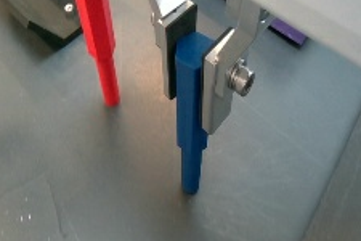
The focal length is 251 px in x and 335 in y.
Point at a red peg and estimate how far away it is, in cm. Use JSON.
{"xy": [95, 31], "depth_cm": 18.3}
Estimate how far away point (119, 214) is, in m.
0.196
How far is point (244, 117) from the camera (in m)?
0.241
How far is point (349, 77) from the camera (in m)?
0.269
